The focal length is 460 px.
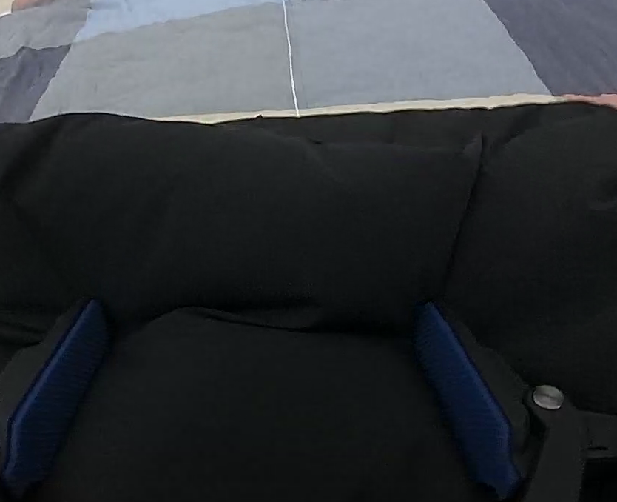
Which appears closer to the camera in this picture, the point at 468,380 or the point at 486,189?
the point at 468,380

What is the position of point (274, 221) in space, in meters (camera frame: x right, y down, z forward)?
(-0.008, -0.007, 0.109)

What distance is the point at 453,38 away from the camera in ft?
1.096

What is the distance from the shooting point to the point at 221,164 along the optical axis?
4.42 inches

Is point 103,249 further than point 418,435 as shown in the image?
Yes

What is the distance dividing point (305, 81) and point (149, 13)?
24.6cm

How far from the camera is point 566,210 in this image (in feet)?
0.346

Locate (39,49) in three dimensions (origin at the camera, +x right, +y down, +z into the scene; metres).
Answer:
(-0.324, -0.236, 0.441)

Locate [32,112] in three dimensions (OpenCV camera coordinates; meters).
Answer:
(-0.271, -0.129, 0.372)

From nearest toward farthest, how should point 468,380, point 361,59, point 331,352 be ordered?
point 468,380 < point 331,352 < point 361,59

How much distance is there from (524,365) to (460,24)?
1.099 ft

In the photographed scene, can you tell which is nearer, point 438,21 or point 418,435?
point 418,435

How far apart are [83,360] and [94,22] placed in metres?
0.514

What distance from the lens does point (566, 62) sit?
303 mm

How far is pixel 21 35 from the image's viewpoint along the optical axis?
470 millimetres

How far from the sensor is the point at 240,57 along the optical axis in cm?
35.6

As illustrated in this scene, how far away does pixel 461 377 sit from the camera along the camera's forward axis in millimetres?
91

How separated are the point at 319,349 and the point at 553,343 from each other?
59mm

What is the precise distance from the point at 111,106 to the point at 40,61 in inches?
7.27

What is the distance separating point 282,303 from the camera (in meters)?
0.111

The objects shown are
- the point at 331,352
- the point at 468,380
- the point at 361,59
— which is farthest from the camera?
the point at 361,59

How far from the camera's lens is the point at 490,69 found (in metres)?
0.309

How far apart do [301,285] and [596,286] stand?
0.076 meters
